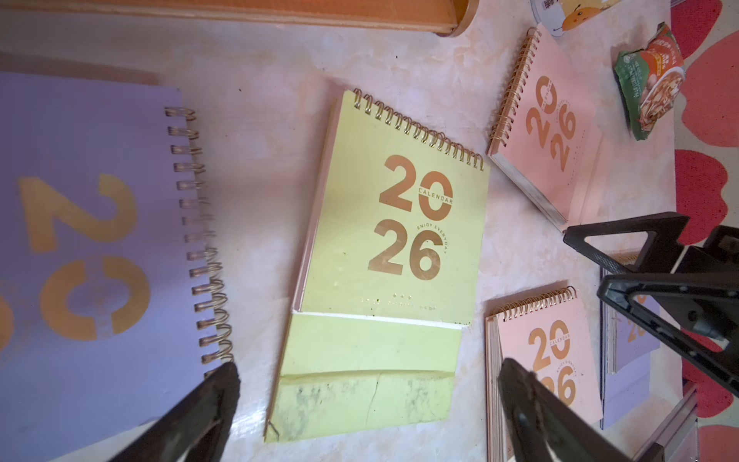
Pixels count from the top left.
(1) Seen from the camera, which is farther off, the spot at pixel (363, 292) or the spot at pixel (635, 126)?
Solution: The spot at pixel (635, 126) is the farther one.
(2) If I'm looking through this camera, how far away is the spot at pixel (164, 367)? A rough figure will do.
Solution: Close to 126 millimeters.
(3) Are the camera and the spot at pixel (342, 194) more than 240 millimeters apart? Answer yes or no.
Solution: No.
